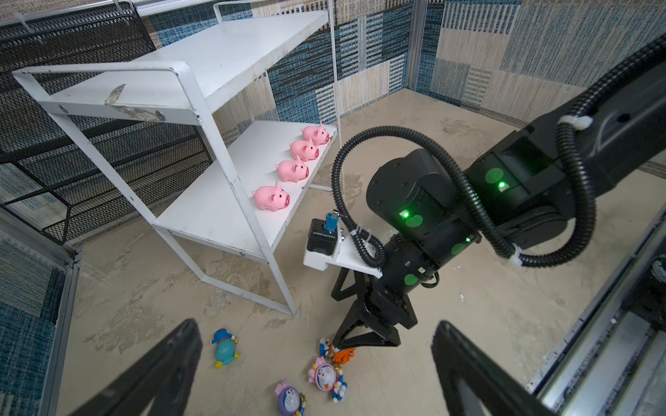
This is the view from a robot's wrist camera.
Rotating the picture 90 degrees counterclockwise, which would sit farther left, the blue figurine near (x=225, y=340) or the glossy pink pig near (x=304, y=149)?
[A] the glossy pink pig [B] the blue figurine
A

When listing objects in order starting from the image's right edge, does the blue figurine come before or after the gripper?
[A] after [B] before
A

